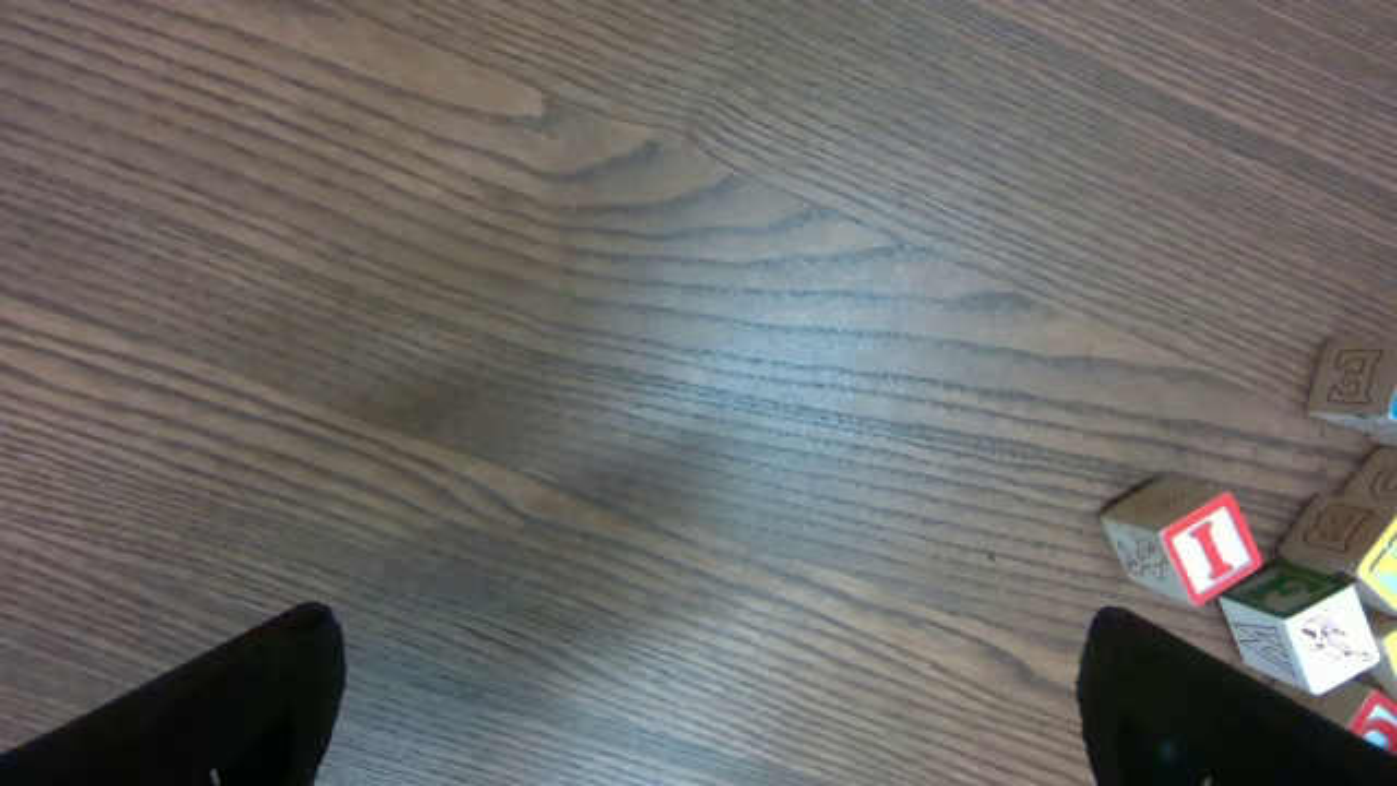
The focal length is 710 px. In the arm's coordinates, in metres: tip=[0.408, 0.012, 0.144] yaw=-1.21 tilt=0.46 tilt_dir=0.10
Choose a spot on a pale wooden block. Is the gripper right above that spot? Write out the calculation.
Pale wooden block: pixel (1175, 525)
Where the gripper would land: (639, 488)
Offset right in the image ~ 0.177 m
Offset up in the image ~ -0.009 m
Image right, in the arm's axes = (cos(yaw), sin(yaw)) = (cos(-1.21), sin(-1.21)) = (0.353, -0.936)
Image up, in the arm's axes = (-sin(yaw), cos(yaw)) = (0.936, 0.353)
Move = offset right * image right + offset up * image up = 0.177 * (0.353, -0.936) + (-0.009) * (0.936, 0.353) = (0.054, -0.169) m
New position = tip + move = (0.408, 0.012) + (0.054, -0.169) = (0.462, -0.157) m
Length of the move = sqrt(0.054**2 + (-0.169)**2) = 0.177 m
Lined up (within 0.02 m)? 0.177 >= 0.02, so no
